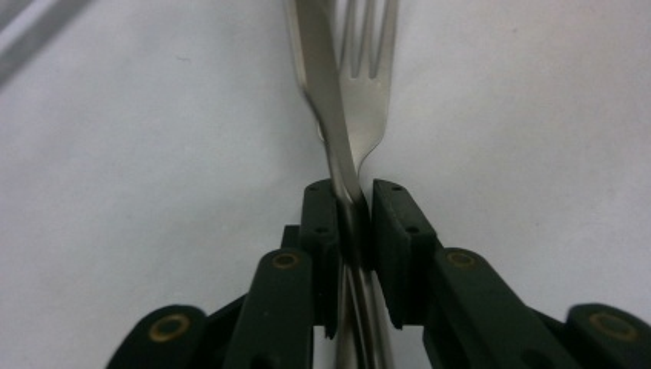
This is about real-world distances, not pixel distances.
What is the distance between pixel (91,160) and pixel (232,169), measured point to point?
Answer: It's about 4.5 cm.
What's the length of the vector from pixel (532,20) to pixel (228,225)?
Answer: Straight line: 12.3 cm.
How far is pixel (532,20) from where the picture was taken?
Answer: I'd say 11.2 cm.
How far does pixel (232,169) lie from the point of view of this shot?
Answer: The camera is 10.8 cm from pixel (232,169).
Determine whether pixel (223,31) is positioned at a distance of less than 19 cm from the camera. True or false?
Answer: True.
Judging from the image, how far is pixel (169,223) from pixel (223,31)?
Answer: About 6.4 cm apart.
